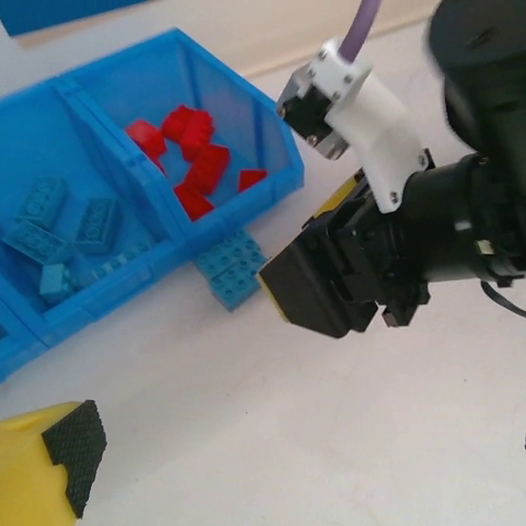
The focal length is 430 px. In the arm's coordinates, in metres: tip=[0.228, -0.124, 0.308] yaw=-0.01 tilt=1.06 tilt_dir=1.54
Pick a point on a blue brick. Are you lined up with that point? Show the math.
Blue brick: at (99, 227)
Spot straight below the gripper: (303, 522)
Error right in the image: about -0.221 m
Error up in the image: about 0.273 m
Image right, in the arm's axes = (cos(yaw), sin(yaw)) = (cos(-0.01), sin(-0.01)) = (1.000, -0.010)
Image up, in the arm's axes = (-sin(yaw), cos(yaw)) = (0.010, 1.000)
Move = error right * image right + error up * image up = -0.221 * (1.000, -0.010) + 0.273 * (0.010, 1.000) = (-0.218, 0.275) m
Target = tip + move = (0.228, -0.124) + (-0.218, 0.275) = (0.010, 0.151) m
Distance to move = sqrt((-0.218)^2 + 0.275^2) = 0.351 m
Lined up (within 0.02 m)? 0.351 >= 0.02, so no
